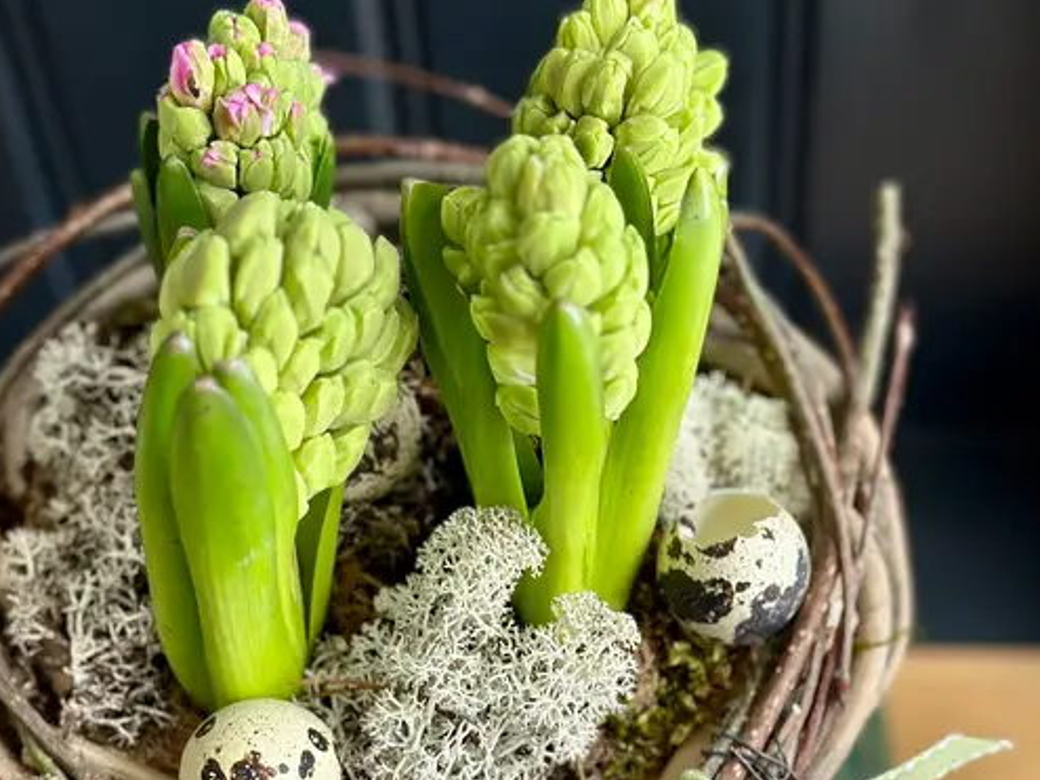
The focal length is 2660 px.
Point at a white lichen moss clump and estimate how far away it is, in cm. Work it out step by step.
Pixel: (104, 541)
Edge pixels: (61, 722), (146, 339)
Apparent size = √((146 - 61)² + (722 - 339)²) = 392 px
Physical size ≈ 7.3 cm
Distance from the camera = focal length × physical size / apparent size = 2660 × 7.3 / 392 = 49.5 cm
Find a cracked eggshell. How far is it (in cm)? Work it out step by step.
Pixel: (734, 568)
Edge pixels: (692, 633), (776, 503)
Apparent size = √((776 - 692)² + (633 - 503)²) = 155 px
Physical size ≈ 2.8 cm
Distance from the camera = focal length × physical size / apparent size = 2660 × 2.8 / 155 = 48.1 cm
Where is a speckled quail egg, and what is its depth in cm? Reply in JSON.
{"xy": [259, 774], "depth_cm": 45.0}
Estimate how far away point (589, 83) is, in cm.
43.8
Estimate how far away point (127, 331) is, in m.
0.532
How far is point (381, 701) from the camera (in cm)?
47.1
